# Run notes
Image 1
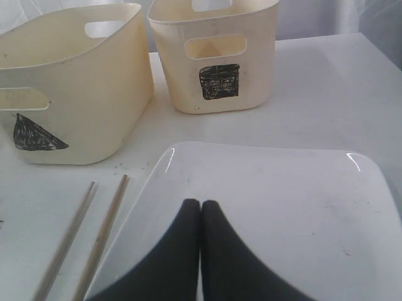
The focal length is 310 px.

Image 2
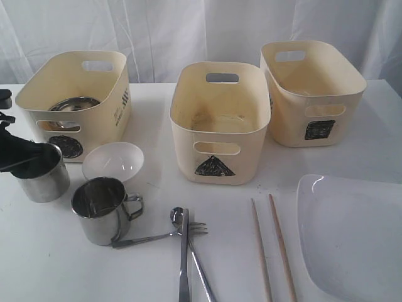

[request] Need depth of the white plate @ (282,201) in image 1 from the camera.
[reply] 316 millimeters
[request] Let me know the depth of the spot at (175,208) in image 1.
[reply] 329 millimeters
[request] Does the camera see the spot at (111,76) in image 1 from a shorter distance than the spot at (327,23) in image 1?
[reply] yes
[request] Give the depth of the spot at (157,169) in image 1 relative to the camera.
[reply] 364 millimeters
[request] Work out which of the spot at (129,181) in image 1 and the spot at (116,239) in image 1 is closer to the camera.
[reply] the spot at (116,239) in image 1
